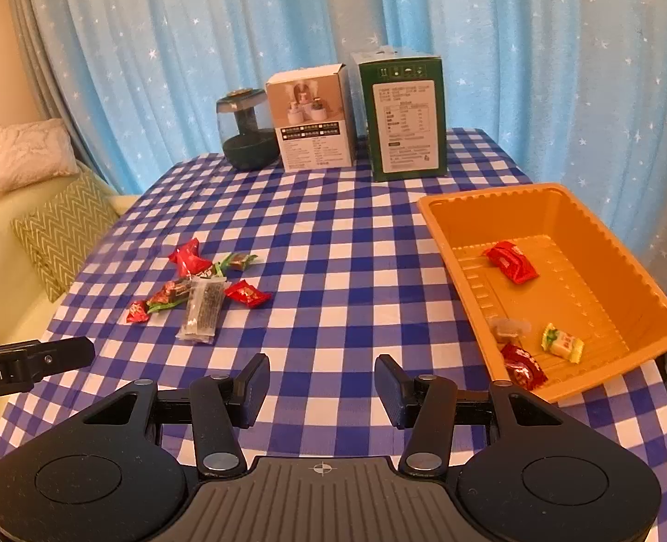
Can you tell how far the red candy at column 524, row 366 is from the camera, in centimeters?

26.1

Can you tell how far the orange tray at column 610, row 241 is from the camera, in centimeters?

29.0

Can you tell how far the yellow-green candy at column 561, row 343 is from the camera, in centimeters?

27.0

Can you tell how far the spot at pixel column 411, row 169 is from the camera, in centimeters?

54.6

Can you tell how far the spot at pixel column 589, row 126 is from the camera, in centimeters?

61.6

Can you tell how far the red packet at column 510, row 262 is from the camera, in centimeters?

35.0

